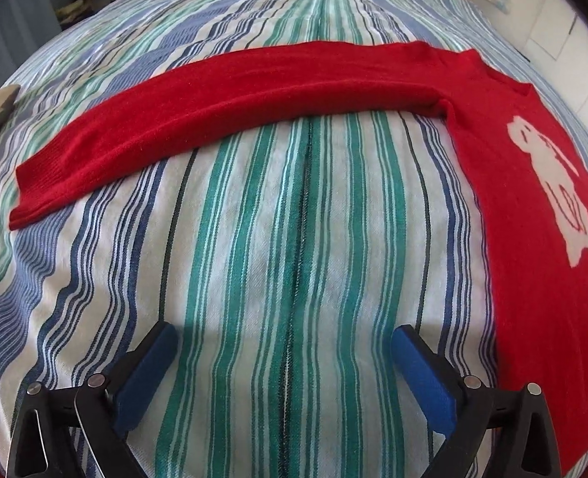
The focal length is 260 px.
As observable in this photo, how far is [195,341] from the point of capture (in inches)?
3.50

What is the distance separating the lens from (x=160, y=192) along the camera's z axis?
11.0cm

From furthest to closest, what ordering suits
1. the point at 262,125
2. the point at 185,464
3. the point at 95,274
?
1. the point at 262,125
2. the point at 95,274
3. the point at 185,464

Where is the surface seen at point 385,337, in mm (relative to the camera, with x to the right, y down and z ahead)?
(38, 40, 96)

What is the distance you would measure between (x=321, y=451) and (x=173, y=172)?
0.443ft

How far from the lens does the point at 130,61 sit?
17.7 cm

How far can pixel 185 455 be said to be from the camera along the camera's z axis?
6.2 centimetres

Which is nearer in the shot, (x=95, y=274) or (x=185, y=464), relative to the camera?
(x=185, y=464)

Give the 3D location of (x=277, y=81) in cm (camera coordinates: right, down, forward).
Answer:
(-0.9, -9.8, 13.9)

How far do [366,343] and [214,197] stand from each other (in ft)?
0.294

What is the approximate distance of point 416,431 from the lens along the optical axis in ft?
0.233

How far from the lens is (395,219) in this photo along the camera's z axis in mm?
115

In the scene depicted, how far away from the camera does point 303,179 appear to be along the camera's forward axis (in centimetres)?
11.7

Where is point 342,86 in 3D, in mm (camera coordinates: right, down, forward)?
(30, -91, 132)

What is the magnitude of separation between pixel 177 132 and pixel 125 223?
0.052 metres

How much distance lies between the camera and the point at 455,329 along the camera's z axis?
0.318ft

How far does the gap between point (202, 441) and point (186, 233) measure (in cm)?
8.5

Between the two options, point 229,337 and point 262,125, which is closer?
point 229,337

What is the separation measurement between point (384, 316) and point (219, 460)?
85 millimetres

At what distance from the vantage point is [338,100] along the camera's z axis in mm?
134

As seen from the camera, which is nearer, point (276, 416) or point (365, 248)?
point (276, 416)

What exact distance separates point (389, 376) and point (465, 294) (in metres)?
0.056

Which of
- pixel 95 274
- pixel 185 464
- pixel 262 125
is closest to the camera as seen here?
pixel 185 464
